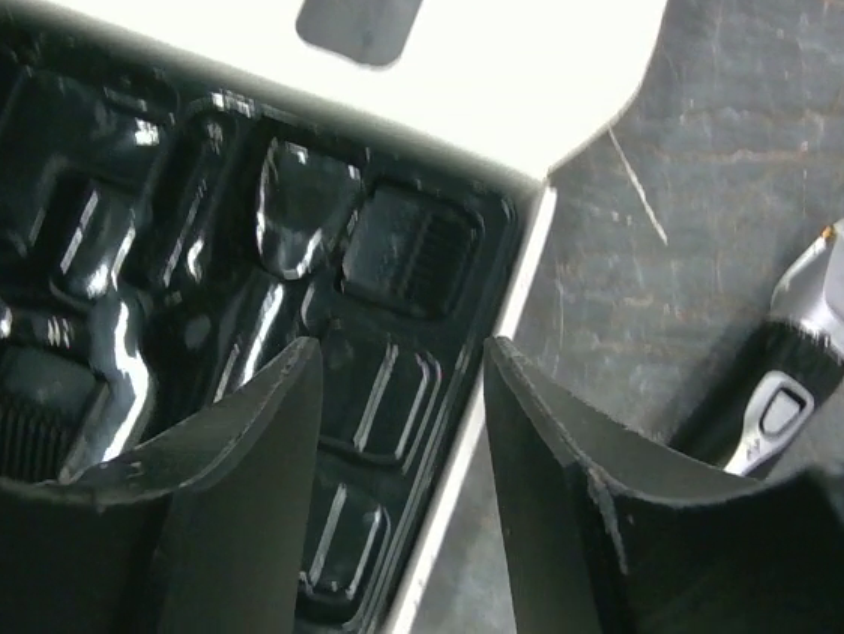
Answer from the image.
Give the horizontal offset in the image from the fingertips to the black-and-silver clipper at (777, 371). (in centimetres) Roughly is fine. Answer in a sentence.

Relative to the jaws, the side-to-side position of the black-and-silver clipper at (777, 371) is 16 centimetres right.

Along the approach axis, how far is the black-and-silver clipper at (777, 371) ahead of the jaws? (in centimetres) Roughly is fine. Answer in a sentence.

The black-and-silver clipper at (777, 371) lies ahead of the gripper tips, along the gripper axis, by 6 centimetres.

